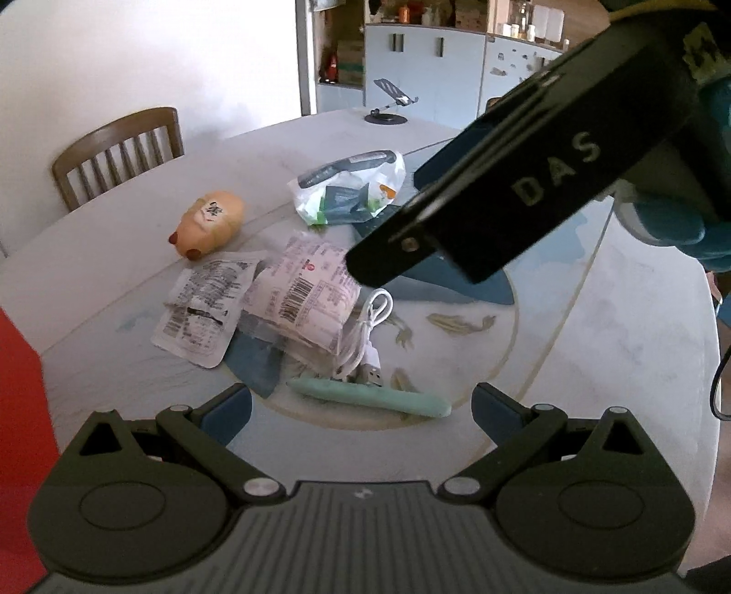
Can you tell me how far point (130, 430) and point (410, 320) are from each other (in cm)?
19.3

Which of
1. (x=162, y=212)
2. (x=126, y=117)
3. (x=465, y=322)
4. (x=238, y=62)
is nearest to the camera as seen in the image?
(x=465, y=322)

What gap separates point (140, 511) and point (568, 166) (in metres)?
0.10

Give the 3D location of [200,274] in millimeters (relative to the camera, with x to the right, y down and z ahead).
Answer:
(-126, -23, 247)

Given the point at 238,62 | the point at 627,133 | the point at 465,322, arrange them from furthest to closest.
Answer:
the point at 238,62, the point at 465,322, the point at 627,133

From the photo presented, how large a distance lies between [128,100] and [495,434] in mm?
1226

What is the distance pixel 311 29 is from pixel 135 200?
2.89m

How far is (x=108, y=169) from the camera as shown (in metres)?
0.81

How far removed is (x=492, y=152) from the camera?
6.3cm

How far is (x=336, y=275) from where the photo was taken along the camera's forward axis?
0.692ft

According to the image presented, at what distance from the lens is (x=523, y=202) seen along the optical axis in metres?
0.06

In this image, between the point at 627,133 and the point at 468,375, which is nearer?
the point at 627,133

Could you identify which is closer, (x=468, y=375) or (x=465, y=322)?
(x=468, y=375)

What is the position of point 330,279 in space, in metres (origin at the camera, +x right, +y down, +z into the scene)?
(-0.019, -0.015, 0.209)

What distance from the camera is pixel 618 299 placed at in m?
0.26

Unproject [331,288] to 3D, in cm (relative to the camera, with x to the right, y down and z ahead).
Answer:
(-1.9, -0.9, 20.6)

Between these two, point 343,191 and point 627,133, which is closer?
point 627,133

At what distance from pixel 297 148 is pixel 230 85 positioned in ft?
2.79

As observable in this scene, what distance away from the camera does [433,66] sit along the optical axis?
184.1cm

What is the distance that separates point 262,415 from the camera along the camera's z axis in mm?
186

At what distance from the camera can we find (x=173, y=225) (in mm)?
329

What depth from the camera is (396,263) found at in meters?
0.12

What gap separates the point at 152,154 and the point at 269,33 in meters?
0.63
